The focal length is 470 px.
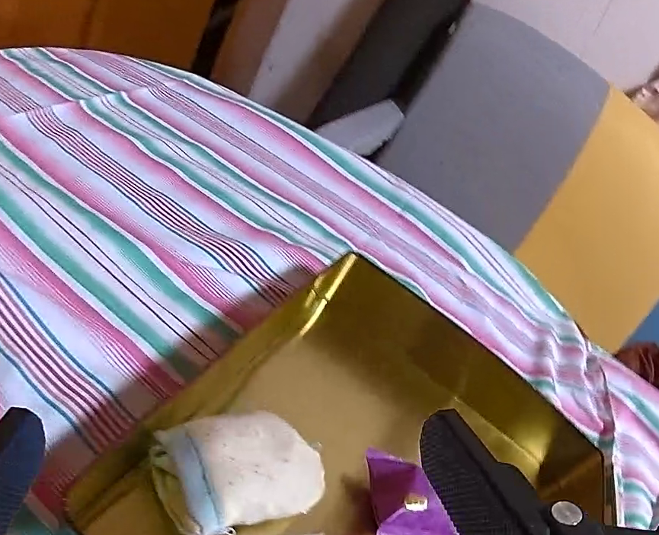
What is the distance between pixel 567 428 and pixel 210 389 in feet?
0.926

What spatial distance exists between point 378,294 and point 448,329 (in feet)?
0.199

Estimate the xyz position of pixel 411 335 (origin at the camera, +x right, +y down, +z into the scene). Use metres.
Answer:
(0.064, 0.052, 0.358)

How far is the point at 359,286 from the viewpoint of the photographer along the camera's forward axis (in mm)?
361

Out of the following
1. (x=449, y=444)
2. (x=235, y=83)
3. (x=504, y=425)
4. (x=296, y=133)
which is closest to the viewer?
(x=449, y=444)

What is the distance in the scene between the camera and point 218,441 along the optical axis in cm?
19.0

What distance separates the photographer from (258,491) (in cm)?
18.7

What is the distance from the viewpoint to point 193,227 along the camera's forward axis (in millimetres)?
366

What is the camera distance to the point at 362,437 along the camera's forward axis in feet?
0.947

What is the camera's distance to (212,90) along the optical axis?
586mm

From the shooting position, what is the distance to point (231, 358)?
0.234 metres

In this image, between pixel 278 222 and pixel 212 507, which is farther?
pixel 278 222

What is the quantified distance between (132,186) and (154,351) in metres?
0.172

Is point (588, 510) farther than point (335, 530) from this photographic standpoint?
Yes

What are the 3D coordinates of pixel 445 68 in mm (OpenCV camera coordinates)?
(280, -445, 977)

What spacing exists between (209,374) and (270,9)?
125.2cm

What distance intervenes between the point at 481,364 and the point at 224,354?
0.213 m

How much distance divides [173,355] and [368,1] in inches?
49.29

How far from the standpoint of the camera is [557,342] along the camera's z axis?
0.513 m

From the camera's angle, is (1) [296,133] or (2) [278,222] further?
(1) [296,133]

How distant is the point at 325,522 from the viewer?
231 mm

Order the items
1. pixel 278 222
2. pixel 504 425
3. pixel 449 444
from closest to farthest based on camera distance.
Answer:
pixel 449 444
pixel 504 425
pixel 278 222

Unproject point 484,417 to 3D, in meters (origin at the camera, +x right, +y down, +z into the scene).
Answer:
(0.130, 0.119, 0.355)
